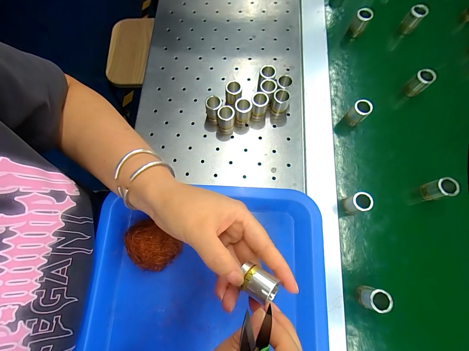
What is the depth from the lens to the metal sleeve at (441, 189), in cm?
27.7
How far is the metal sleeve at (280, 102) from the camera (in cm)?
31.1
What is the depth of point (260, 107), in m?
0.299
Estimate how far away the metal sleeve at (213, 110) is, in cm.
31.3
